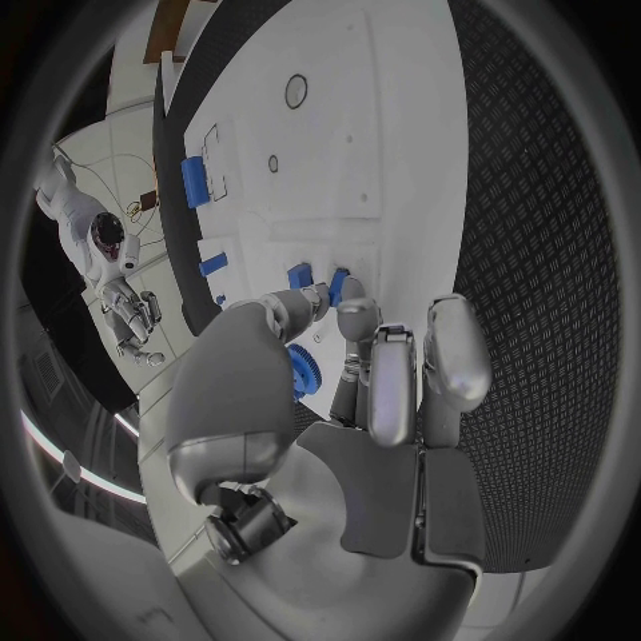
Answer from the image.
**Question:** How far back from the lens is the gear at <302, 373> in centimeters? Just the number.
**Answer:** 20.7

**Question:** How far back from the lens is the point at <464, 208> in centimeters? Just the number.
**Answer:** 7.4

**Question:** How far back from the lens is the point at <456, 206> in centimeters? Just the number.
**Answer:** 7.6

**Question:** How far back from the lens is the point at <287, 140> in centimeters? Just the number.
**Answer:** 11.0

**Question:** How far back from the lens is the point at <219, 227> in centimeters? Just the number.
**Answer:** 22.8

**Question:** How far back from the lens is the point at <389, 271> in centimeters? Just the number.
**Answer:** 11.5

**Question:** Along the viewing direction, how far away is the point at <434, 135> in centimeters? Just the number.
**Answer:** 6.6

